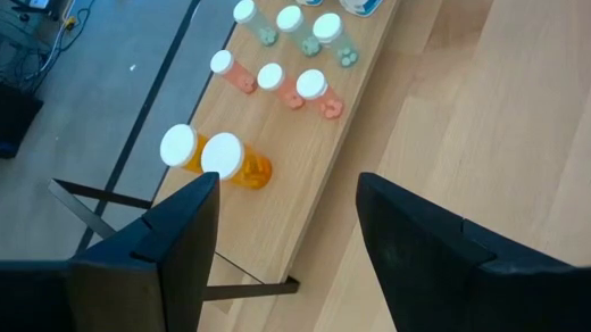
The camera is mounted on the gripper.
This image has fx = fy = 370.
> For horizontal alignment with the stationary gripper, must the white cap @ (222, 157) be moved to the left? Return a boolean.
false
> If the camera-carrying gripper advances 40 cm, do the fingertips stop short of the point even with the white cap @ (222, 157)? Return a boolean.
false
